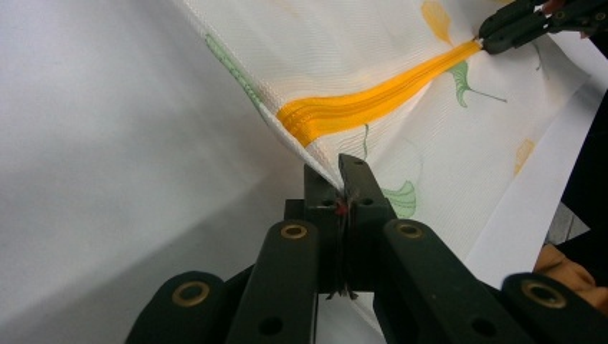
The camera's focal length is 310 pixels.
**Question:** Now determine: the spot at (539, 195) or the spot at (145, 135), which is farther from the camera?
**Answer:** the spot at (539, 195)

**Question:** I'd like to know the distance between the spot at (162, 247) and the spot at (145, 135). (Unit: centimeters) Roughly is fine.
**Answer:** ~4 centimetres

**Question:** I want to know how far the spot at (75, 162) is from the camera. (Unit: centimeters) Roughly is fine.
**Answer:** ~11 centimetres

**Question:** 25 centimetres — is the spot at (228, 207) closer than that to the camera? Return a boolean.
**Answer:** true

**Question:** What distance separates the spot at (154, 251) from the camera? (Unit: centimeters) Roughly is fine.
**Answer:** ~11 centimetres

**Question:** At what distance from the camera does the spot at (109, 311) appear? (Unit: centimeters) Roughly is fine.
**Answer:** ~10 centimetres

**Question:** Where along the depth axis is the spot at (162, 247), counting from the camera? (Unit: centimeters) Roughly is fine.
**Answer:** ~11 centimetres

